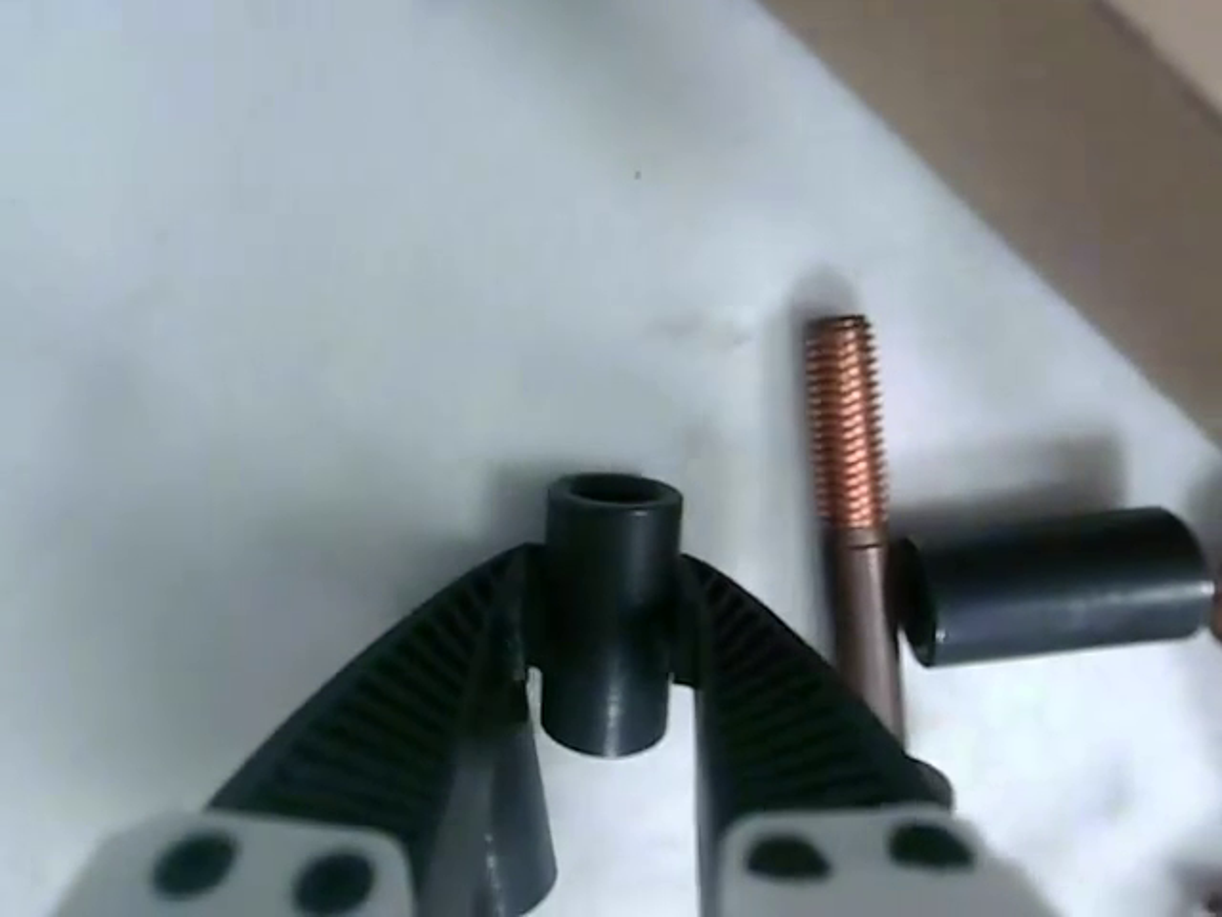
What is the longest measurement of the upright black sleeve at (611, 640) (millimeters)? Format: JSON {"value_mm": 39}
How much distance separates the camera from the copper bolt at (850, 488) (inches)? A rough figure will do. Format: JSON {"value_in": 4}
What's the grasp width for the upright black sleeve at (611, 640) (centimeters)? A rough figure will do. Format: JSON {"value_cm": 2}
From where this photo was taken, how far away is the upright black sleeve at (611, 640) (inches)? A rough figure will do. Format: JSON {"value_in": 4}
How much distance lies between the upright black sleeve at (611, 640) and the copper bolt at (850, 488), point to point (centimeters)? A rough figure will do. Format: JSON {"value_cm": 4}
